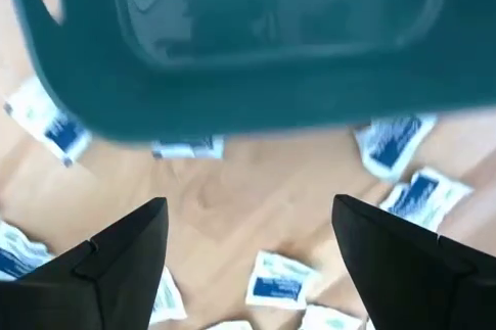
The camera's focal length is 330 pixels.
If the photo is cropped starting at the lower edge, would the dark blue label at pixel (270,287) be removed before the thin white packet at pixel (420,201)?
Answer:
yes
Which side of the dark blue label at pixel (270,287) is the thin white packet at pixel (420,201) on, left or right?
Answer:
right
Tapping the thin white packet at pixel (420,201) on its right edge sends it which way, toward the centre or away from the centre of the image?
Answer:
toward the centre
